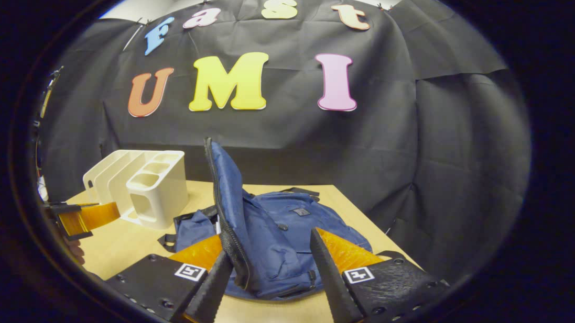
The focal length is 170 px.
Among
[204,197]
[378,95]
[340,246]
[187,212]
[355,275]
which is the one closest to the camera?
[355,275]

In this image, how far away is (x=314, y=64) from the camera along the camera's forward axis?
1.997ft

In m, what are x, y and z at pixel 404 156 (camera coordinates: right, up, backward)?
(0.537, 0.032, -0.659)

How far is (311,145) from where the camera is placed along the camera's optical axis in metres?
0.68

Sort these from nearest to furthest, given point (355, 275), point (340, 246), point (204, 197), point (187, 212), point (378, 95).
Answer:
point (355, 275) < point (340, 246) < point (187, 212) < point (204, 197) < point (378, 95)

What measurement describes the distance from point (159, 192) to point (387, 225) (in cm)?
96.6

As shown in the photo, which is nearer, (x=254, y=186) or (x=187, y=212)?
(x=187, y=212)

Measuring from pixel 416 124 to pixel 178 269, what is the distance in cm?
89.7

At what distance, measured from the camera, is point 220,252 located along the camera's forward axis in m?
0.10

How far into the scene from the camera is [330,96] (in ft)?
2.01

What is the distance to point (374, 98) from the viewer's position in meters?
0.62

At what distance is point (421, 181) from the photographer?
0.61 metres

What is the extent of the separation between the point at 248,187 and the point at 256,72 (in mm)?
550

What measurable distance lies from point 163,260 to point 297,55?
2.655 feet

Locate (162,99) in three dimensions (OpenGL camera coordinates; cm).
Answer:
(-60.0, 35.9, -62.3)

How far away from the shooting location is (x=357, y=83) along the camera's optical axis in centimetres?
60.5

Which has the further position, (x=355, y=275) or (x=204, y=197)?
(x=204, y=197)

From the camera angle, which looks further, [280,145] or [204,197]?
[280,145]

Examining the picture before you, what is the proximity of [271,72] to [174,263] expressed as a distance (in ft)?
2.42

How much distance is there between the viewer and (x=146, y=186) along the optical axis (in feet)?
1.10

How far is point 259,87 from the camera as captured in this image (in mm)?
634

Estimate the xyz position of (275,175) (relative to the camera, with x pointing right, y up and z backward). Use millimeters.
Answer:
(-49, -63, -715)

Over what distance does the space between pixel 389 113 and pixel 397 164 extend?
0.25 metres
